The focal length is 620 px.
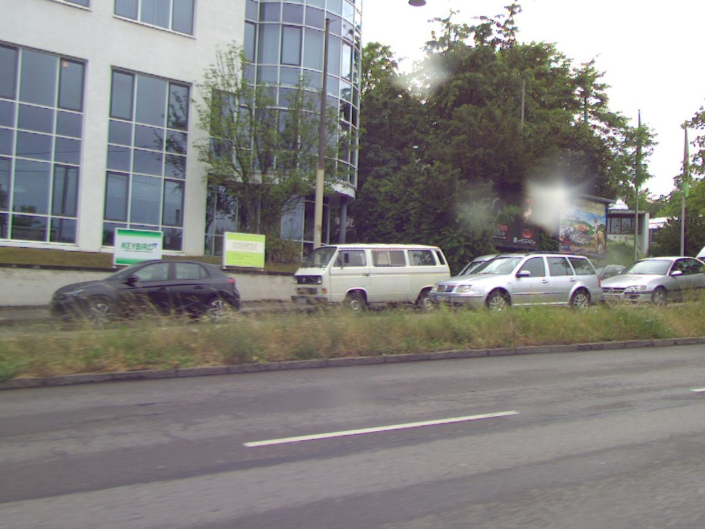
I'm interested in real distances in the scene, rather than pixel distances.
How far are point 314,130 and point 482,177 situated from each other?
24.8ft

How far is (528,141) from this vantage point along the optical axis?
83.4 ft

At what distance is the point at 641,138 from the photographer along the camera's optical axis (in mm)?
32813

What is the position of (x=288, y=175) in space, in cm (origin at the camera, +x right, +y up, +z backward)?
(-210, 282, -2056)

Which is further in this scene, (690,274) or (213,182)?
(213,182)

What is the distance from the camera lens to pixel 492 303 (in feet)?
41.2

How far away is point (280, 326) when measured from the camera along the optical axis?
10.1 metres

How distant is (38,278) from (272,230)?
26.3ft

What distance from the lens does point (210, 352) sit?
9047 millimetres

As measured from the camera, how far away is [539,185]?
87.7 ft

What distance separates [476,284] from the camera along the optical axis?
13100mm

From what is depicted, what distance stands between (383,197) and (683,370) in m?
20.4

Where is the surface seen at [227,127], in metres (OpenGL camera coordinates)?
(-4.55, 4.80, -22.59)

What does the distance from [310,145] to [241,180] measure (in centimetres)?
284

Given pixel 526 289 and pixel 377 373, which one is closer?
pixel 377 373

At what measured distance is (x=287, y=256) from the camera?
22.2 m

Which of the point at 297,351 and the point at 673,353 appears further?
the point at 673,353

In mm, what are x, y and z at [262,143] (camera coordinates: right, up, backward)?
(-3122, 4069, -21590)

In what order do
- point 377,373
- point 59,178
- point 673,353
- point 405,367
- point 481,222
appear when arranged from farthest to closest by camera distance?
1. point 481,222
2. point 59,178
3. point 673,353
4. point 405,367
5. point 377,373

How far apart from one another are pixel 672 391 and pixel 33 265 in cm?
1516

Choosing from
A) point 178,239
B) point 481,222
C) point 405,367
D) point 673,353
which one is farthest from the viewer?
point 481,222

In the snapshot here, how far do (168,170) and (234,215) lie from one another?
4.07 meters

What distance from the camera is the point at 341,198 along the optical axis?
28023mm
